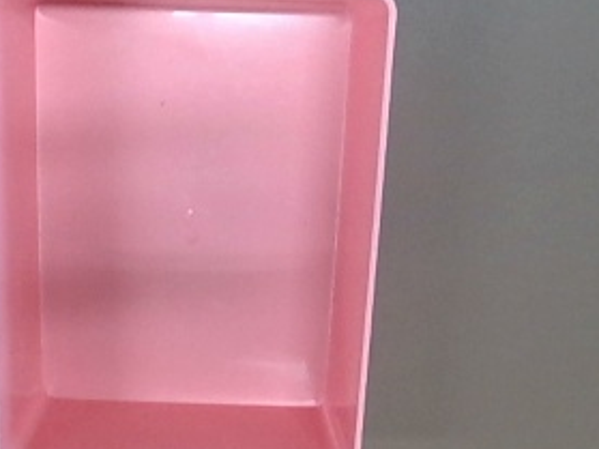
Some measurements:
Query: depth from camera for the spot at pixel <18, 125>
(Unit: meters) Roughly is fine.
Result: 0.54
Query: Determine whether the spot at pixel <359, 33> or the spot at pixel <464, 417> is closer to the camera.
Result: spot at pixel <359, 33>
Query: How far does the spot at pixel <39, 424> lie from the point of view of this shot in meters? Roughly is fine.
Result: 0.59
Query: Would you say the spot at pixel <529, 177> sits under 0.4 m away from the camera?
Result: No.
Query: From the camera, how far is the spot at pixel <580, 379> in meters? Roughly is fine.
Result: 0.66
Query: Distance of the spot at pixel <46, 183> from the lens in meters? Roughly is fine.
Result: 0.59
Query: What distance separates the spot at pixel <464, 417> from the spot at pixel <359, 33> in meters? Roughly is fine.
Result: 0.31
